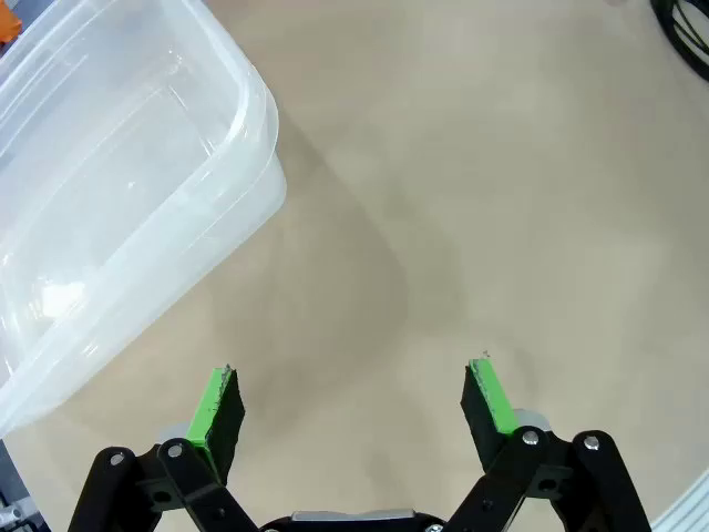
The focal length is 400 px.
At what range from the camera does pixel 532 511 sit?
0.218 metres

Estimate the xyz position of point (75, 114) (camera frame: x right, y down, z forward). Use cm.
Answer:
(-21.5, -12.3, 24.2)

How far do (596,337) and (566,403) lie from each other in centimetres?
4.7

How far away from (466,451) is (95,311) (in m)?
0.220

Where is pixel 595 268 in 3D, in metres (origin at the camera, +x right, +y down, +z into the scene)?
(0.157, -0.003, 0.229)

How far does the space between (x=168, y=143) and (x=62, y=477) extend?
1.002 ft

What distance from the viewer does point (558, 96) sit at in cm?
24.1

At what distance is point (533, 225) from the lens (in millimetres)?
236

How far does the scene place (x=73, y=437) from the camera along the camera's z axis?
0.855ft

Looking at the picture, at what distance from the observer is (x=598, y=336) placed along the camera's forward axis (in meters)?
0.225

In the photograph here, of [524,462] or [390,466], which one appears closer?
[524,462]

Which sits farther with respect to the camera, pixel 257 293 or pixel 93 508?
pixel 257 293

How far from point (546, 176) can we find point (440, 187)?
73 millimetres

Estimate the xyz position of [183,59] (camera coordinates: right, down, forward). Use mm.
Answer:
(-130, -165, 260)

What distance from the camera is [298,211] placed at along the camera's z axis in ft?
0.835

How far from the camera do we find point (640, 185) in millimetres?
229

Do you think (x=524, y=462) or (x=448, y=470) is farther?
(x=448, y=470)

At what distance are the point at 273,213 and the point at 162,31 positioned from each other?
0.559ft

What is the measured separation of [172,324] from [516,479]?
9.51 inches

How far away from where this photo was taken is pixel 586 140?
0.236 metres

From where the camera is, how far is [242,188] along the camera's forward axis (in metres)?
0.154
